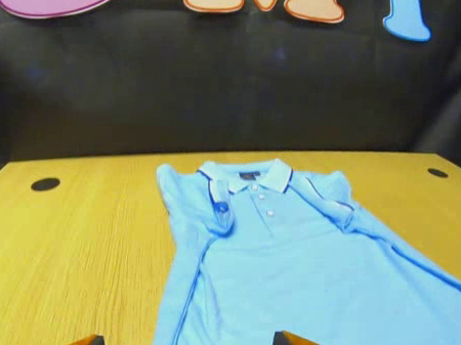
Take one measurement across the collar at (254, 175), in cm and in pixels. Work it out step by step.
Actual span ≈ 14.1 cm
Edges: (206, 177), (291, 175)
Span in pixels = √((291 - 206)² + (177 - 175)²) = 85 px
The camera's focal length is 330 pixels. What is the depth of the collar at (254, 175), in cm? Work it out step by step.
Depth = focal length × actual span / span in pixels = 330 × 14.1 / 85 = 54.7 cm
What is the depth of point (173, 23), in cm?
49.1
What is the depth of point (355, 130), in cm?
66.3
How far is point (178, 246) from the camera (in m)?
0.344
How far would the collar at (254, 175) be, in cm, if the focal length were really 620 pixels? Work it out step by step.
Depth = focal length × actual span / span in pixels = 620 × 14.1 / 85 = 102.8 cm
